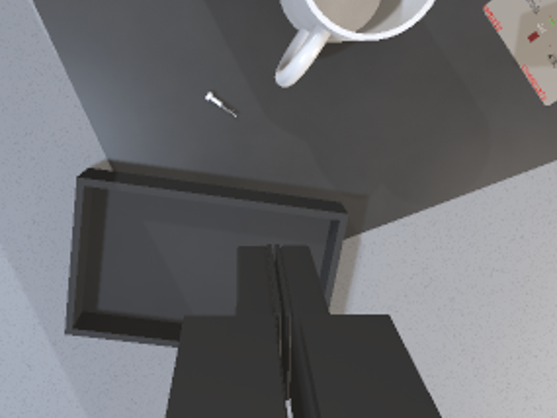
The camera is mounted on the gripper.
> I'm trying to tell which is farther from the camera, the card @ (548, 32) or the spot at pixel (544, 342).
the spot at pixel (544, 342)
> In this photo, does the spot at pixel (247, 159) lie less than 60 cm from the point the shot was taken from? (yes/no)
yes
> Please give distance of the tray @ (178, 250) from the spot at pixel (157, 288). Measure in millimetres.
34 mm
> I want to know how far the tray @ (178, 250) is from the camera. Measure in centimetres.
37.6 cm
